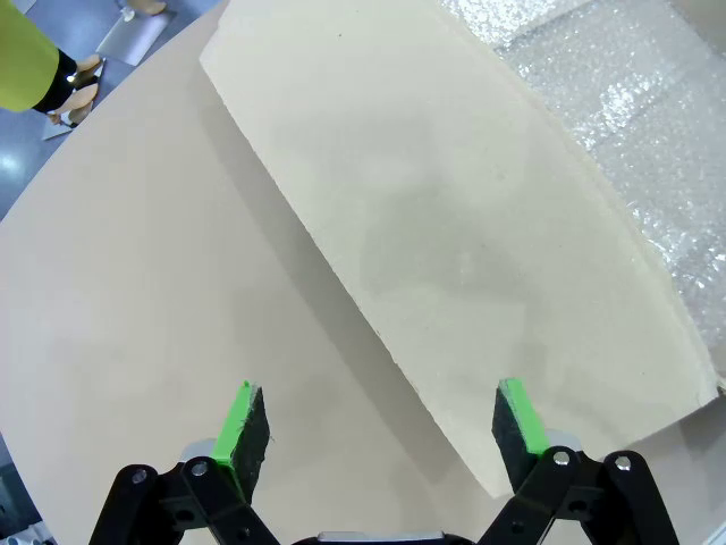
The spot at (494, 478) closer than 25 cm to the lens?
Yep

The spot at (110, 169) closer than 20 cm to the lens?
Nope

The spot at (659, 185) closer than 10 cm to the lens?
Nope

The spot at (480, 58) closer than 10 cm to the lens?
Nope

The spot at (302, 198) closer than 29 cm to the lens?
Yep

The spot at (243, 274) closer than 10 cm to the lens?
Nope

